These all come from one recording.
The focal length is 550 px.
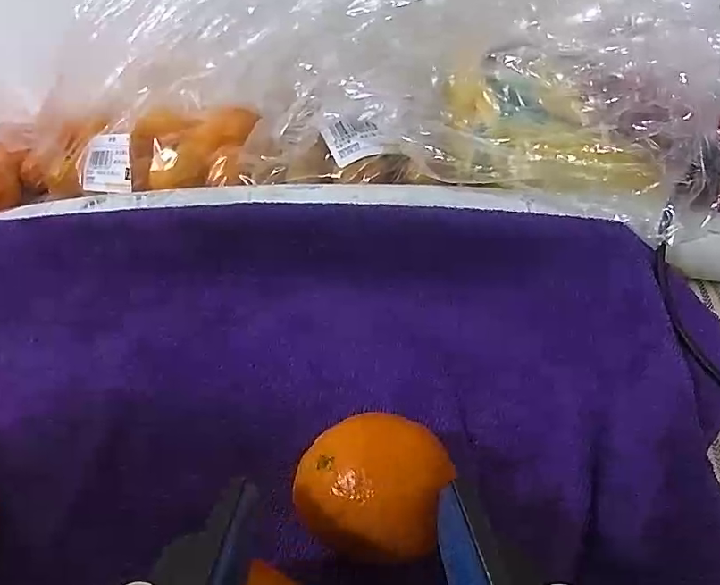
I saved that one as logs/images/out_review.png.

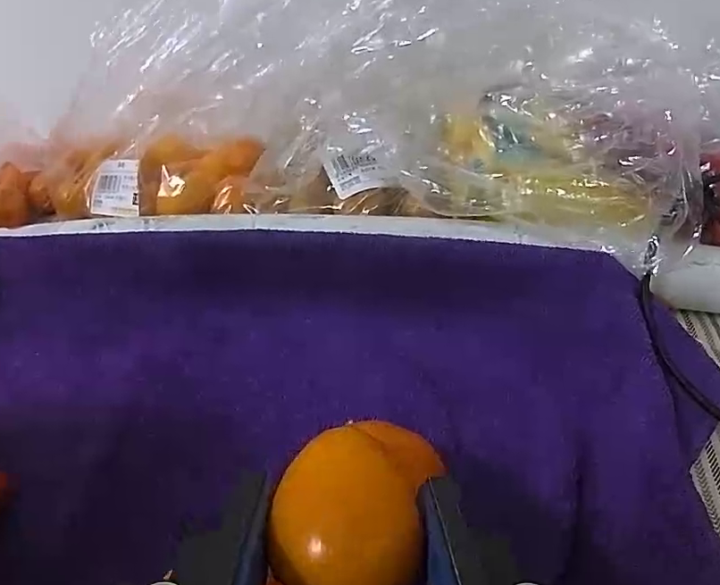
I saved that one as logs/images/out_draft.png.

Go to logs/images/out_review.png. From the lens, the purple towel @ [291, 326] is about 21.6 centimeters away.
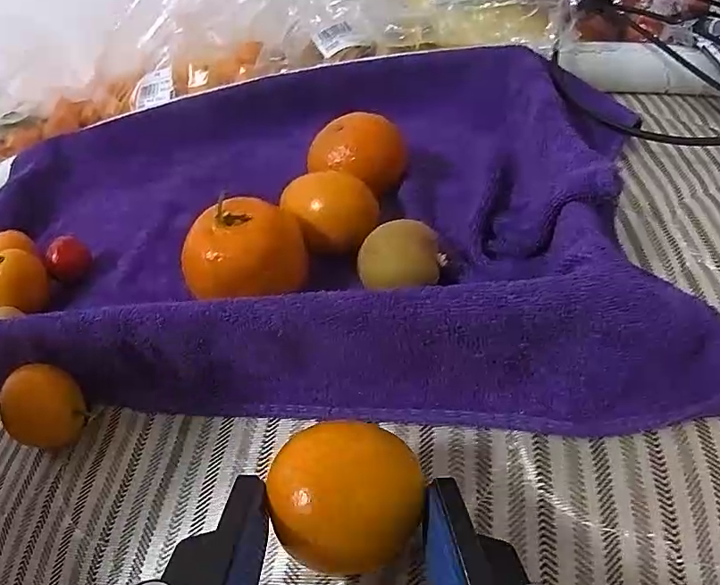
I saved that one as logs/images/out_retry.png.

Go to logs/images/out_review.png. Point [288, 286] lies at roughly 23.0 centimeters from the camera.
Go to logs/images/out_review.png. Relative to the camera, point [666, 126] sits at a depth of 19.0 centimeters.
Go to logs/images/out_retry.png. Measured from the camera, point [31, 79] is 43.9 centimeters away.
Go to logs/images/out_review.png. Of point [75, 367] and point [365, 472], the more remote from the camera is point [75, 367].
